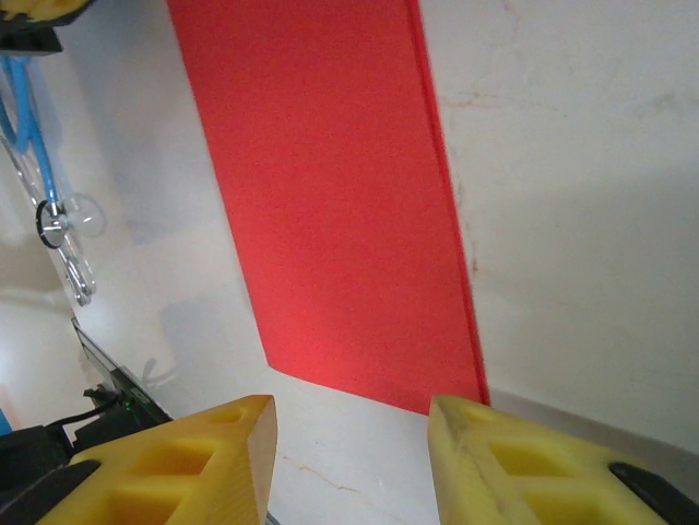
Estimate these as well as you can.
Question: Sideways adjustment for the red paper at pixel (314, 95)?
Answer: Best guess: 0.01 metres left.

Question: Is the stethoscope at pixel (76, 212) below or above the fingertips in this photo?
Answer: The stethoscope at pixel (76, 212) appears above the fingertips in the photo.

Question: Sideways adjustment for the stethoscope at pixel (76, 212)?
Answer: Best guess: 0.24 metres left.

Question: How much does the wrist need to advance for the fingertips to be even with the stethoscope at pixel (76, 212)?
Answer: About 0.28 metres, forward only.

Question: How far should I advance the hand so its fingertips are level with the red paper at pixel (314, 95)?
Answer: Around 0.05 metres to go.

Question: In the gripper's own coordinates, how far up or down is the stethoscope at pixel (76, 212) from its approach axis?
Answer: You'd move 0.06 metres down.

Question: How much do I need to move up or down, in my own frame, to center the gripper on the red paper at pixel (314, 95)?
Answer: Move 0.06 metres up.

